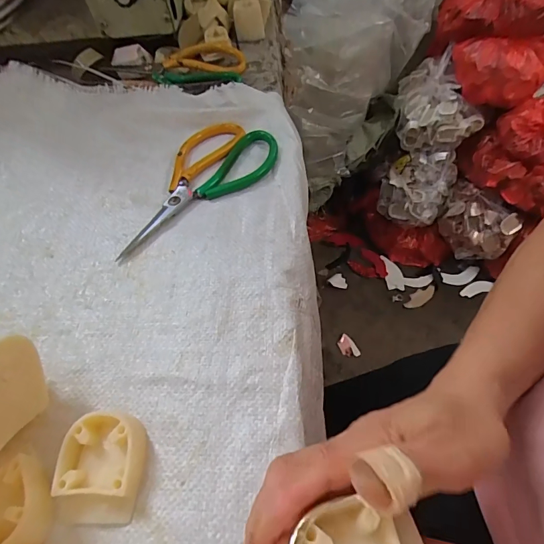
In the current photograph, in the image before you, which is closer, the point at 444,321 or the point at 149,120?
the point at 149,120

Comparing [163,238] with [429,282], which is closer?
[163,238]

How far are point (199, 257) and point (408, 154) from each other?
2.933 ft

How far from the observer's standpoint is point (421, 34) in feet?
3.341

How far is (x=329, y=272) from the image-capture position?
116.0 cm

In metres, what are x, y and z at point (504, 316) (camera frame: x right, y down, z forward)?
(0.147, 0.028, 0.249)

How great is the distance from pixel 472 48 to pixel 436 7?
222 millimetres

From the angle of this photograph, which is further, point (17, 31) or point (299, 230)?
point (17, 31)

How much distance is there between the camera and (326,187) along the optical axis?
3.347 feet

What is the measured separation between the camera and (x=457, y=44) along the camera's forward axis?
98.2 cm

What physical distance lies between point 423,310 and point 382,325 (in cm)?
12.8

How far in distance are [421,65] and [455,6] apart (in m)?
0.149

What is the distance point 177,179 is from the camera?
1.285ft

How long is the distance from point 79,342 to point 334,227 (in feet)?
3.282

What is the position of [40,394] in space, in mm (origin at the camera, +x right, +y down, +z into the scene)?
(-157, 83, 268)

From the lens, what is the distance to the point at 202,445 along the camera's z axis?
25.7 centimetres

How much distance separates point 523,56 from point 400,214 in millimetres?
437

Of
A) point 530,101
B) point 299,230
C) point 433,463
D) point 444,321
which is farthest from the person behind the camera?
point 444,321

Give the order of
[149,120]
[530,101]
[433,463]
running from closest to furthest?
[433,463], [149,120], [530,101]

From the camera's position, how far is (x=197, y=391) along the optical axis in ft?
0.910

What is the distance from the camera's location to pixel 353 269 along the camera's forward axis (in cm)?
115.9

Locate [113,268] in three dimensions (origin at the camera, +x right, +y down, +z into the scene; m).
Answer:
(-0.139, -0.003, 0.347)

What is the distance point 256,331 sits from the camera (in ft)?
0.987
